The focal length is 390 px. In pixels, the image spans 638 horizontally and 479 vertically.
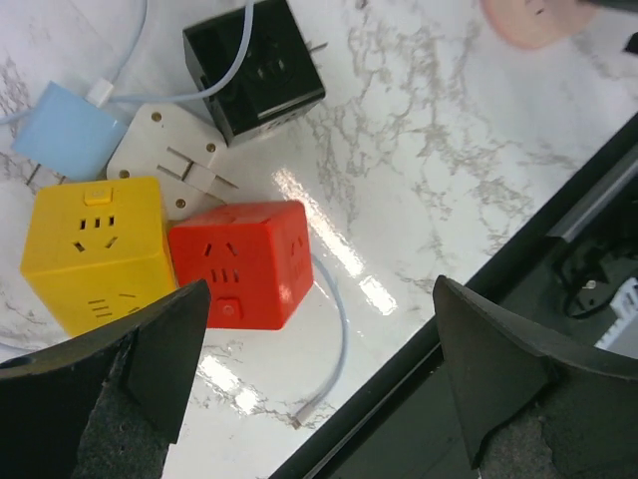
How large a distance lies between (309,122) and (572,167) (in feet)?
0.83

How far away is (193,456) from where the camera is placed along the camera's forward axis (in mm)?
277

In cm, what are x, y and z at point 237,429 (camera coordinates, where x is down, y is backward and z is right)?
(13.8, -28.5, -6.4)

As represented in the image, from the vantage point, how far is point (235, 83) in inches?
8.07

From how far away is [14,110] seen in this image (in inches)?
8.90

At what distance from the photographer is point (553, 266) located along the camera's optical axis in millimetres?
358

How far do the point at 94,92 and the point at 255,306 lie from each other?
0.15 metres

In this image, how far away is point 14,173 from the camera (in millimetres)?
229

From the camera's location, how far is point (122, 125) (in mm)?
224

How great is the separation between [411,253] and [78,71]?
0.849 ft

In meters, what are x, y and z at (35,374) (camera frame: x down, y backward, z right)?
(0.022, -0.064, -0.048)

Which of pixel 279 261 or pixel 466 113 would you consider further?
pixel 466 113

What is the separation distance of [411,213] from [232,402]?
19.6 cm

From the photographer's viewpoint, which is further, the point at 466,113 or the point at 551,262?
the point at 551,262

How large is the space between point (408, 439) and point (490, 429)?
0.26m

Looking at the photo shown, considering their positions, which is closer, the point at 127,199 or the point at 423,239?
the point at 127,199

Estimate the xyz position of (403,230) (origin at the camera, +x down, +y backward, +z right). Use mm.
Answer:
(-9, -310, 62)

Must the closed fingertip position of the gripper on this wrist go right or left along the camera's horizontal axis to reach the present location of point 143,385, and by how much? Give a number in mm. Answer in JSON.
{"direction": "left", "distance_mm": 43}

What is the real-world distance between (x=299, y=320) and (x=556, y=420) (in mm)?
230

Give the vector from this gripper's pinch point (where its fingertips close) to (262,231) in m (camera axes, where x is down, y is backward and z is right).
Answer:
(-0.024, -0.046, -0.029)

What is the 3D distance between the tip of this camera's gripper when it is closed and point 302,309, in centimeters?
14.6

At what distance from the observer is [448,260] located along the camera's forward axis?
1.068 ft

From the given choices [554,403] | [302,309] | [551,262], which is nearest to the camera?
[554,403]

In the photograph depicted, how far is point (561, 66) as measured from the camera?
343 mm

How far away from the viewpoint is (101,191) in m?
0.20

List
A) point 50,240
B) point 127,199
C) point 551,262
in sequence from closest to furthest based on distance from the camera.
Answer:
1. point 50,240
2. point 127,199
3. point 551,262

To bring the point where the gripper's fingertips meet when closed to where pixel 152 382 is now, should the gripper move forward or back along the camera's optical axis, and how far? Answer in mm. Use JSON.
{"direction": "back", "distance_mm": 49}
